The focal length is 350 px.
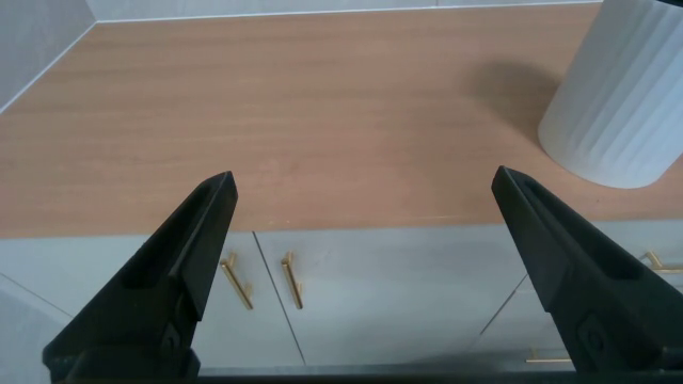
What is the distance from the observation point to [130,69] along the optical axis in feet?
2.098

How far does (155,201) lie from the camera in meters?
0.433

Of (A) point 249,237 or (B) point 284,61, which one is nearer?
(A) point 249,237

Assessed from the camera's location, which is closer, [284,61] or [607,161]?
[607,161]

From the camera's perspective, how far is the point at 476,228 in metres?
0.414

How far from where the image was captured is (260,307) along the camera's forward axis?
0.647 meters

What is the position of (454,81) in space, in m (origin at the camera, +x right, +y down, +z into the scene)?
(0.193, -0.195, 0.600)

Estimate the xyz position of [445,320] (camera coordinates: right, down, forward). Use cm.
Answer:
(22.4, 27.1, 75.0)

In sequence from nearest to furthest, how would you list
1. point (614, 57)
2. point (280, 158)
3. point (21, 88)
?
point (614, 57) → point (280, 158) → point (21, 88)

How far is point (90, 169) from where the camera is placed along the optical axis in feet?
1.556

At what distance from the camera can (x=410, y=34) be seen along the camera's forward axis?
717 millimetres

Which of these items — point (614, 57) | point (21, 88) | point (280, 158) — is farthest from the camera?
point (21, 88)

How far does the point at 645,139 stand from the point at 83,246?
664 millimetres

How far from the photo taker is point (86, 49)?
27.41 inches

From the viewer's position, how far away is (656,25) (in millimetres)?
317

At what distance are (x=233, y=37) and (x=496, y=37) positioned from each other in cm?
53.7

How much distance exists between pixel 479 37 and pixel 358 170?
0.456 metres

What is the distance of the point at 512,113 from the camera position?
53.9cm

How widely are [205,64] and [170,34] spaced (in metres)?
0.164

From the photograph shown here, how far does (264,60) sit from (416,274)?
471 millimetres

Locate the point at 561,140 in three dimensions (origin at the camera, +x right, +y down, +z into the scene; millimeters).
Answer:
(281, -70, 443)

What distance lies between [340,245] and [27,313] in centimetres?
60.8

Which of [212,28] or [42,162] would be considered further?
[212,28]
